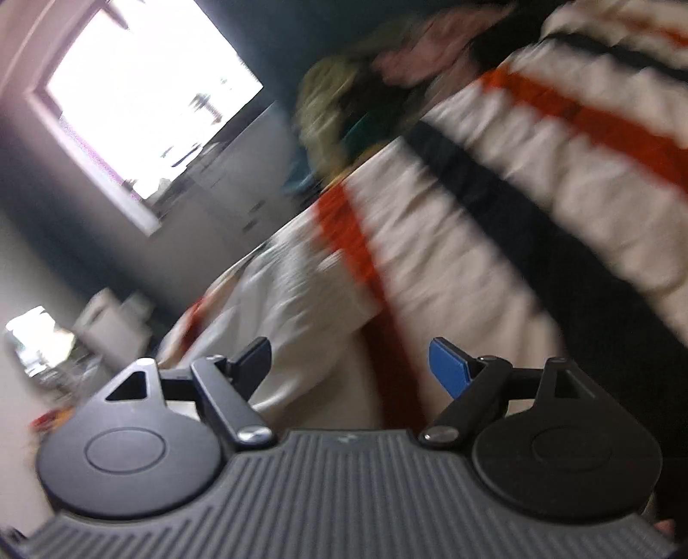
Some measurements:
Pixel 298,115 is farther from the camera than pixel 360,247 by 867 mm.
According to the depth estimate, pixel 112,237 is 1570 mm from the camera.
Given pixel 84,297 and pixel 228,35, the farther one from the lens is pixel 84,297.
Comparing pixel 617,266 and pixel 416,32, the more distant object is pixel 416,32.
